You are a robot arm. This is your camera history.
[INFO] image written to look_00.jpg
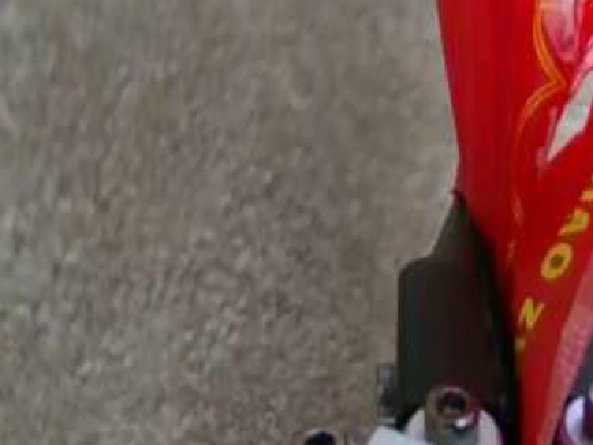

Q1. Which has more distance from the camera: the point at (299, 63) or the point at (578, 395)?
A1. That's the point at (299, 63).

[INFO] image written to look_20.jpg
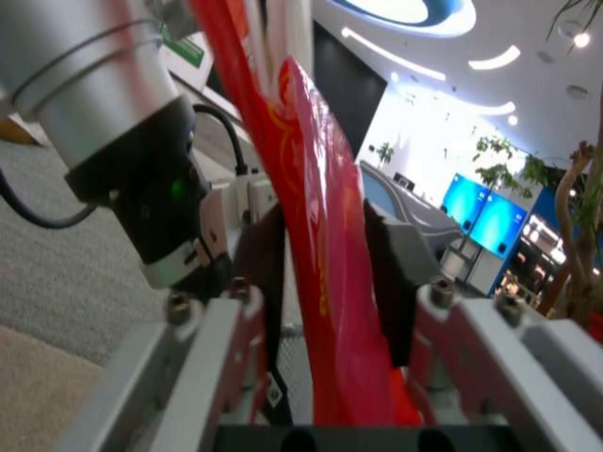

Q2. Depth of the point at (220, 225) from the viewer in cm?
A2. About 15.3 cm.

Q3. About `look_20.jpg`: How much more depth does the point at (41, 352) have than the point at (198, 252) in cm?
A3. Just about 40.7 cm.

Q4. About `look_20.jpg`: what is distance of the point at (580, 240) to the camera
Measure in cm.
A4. Maybe 133.3 cm.

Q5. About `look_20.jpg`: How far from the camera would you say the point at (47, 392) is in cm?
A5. Somewhere near 51.2 cm.

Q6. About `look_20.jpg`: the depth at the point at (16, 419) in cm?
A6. Somewhere near 46.1 cm.

